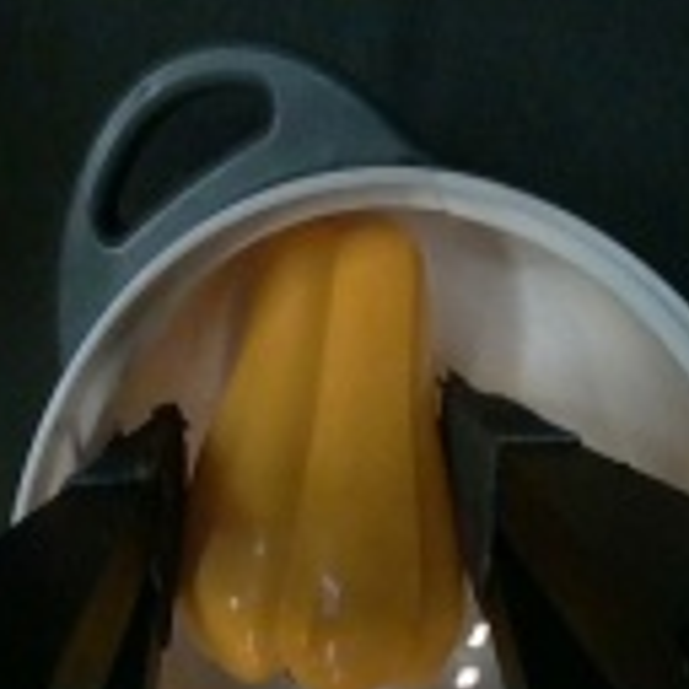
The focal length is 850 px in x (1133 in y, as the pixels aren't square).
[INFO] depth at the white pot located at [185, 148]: 16.0 cm
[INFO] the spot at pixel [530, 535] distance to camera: 11.0 cm
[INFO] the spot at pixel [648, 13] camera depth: 14.4 cm
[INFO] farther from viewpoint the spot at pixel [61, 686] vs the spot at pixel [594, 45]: The spot at pixel [594, 45]
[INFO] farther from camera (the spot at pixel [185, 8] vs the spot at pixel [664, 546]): The spot at pixel [185, 8]
